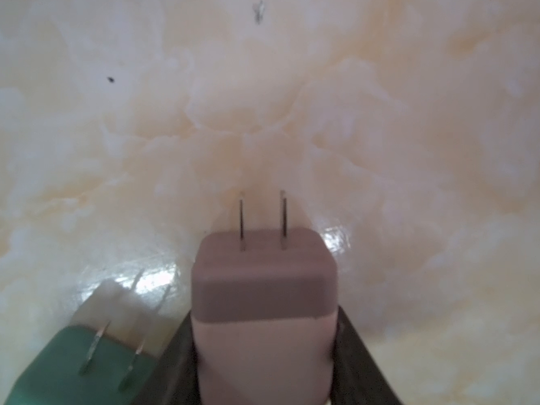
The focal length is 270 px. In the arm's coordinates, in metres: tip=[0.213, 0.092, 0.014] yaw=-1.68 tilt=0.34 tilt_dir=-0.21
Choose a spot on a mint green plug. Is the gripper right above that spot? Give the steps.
Mint green plug: at (73, 370)
Spot straight below the gripper: (263, 324)
Error right in the picture ≈ -0.060 m
Error up in the picture ≈ -0.007 m
Picture right, in the arm's axes = (cos(yaw), sin(yaw)) = (cos(-1.68), sin(-1.68)) = (-0.109, -0.994)
Picture up, in the arm's axes = (-sin(yaw), cos(yaw)) = (0.994, -0.109)
Move = error right × picture right + error up × picture up = -0.060 × (-0.109, -0.994) + (-0.007) × (0.994, -0.109) = (0.000, 0.060) m
Target = tip + move = (0.213, 0.092) + (0.000, 0.060) = (0.213, 0.152) m
Distance to move = √(0.000² + 0.060²) = 0.060 m
Lined up (within 0.02 m)? 0.060 ≥ 0.02, so no
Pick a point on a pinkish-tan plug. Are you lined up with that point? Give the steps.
Pinkish-tan plug: at (262, 282)
Spot straight below the gripper: (263, 324)
Error right in the picture ≈ -0.001 m
Error up in the picture ≈ 0.026 m
Picture right, in the arm's axes = (cos(yaw), sin(yaw)) = (cos(-1.68), sin(-1.68)) = (-0.109, -0.994)
Picture up, in the arm's axes = (-sin(yaw), cos(yaw)) = (0.994, -0.109)
Move = error right × picture right + error up × picture up = -0.001 × (-0.109, -0.994) + 0.026 × (0.994, -0.109) = (0.026, -0.002) m
Target = tip + move = (0.213, 0.092) + (0.026, -0.002) = (0.239, 0.090) m
Distance to move = √(0.026² + (-0.002)²) = 0.026 m
Lined up (within 0.02 m)? 0.026 ≥ 0.02, so no
